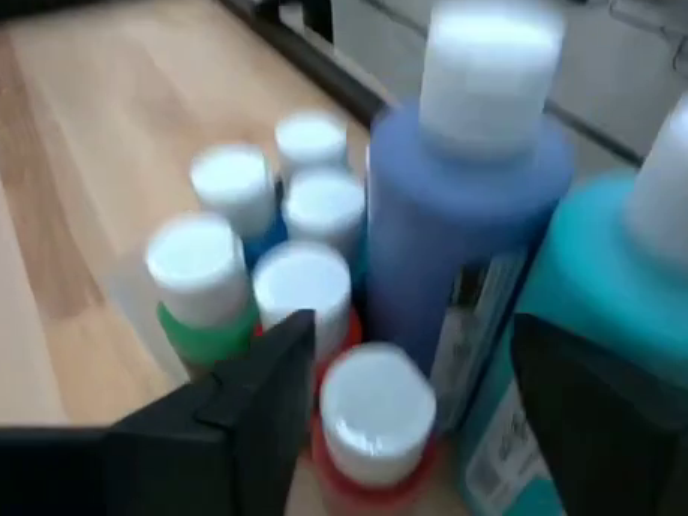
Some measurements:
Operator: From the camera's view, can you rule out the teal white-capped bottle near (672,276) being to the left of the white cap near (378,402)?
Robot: yes
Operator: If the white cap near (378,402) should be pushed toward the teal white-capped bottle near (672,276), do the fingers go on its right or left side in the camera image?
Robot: left
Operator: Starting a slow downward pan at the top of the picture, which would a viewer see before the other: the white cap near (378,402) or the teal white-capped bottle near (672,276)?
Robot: the teal white-capped bottle
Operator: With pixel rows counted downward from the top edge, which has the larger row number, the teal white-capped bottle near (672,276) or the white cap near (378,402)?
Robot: the white cap
